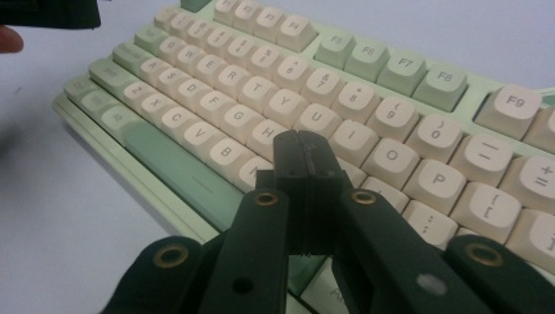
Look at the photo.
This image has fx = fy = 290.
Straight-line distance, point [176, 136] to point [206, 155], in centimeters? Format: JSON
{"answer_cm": 2.2}
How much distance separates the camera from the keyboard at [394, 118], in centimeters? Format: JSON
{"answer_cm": 12.1}
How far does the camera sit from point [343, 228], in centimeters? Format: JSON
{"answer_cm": 7.1}
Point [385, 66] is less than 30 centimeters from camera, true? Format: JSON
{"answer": true}
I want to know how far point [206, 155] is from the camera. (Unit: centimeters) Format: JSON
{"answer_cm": 13.3}
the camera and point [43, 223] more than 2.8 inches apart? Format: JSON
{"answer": true}
